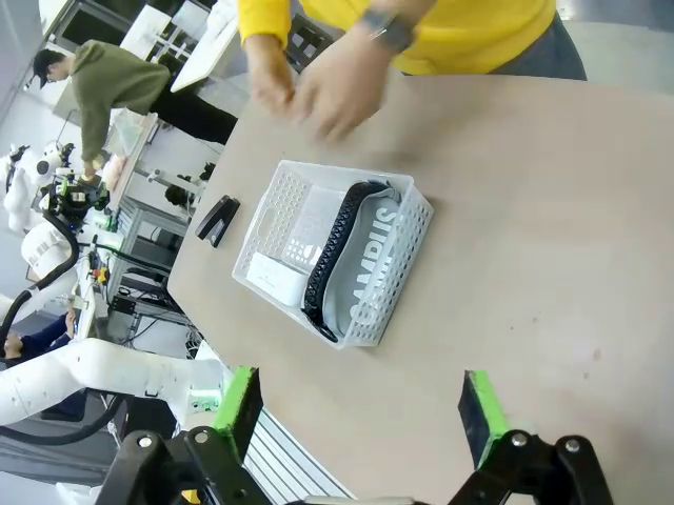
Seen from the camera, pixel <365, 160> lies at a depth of 59 cm.
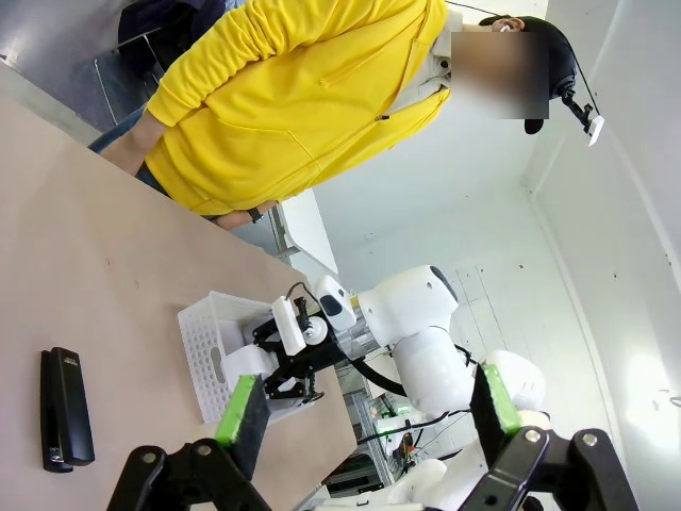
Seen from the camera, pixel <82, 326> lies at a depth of 37 cm.
